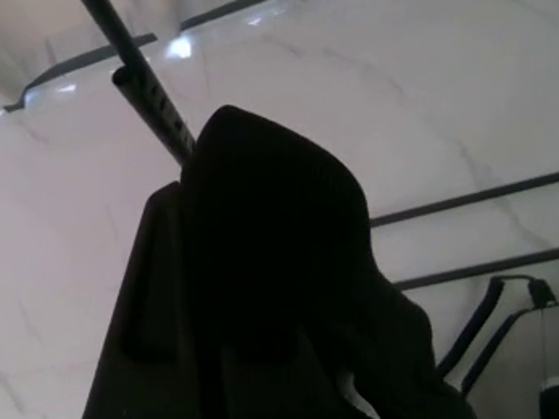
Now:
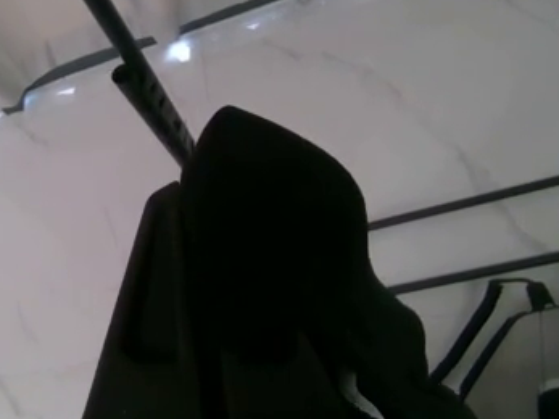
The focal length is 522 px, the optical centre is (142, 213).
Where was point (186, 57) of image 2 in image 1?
[186, 53]
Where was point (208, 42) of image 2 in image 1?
[209, 39]
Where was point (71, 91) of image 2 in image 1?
[72, 88]
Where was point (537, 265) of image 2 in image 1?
[538, 261]
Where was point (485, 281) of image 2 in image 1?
[487, 278]
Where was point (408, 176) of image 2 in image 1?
[410, 172]
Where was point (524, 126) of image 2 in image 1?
[526, 122]
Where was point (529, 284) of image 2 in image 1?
[530, 281]
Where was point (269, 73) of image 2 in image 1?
[270, 69]
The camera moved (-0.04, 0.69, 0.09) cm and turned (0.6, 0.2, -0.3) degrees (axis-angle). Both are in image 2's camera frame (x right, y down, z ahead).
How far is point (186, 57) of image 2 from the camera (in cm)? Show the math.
Match in image 1: (186, 53)
Lens distortion: small
With the camera's turn undone = (186, 53) rotated by (-0.6, -0.2, 0.3) degrees = (185, 59)
Parallax in y = 59 - 57 = 2 px, too small to triangulate
Depth: about 148.5 cm
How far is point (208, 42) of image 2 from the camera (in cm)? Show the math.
Match in image 1: (209, 39)
Lens distortion: small
With the camera's turn undone = (209, 39) rotated by (-0.6, -0.2, 0.3) degrees = (208, 45)
Parallax in y = 45 - 42 = 3 px, too small to triangulate
Depth: about 147.2 cm
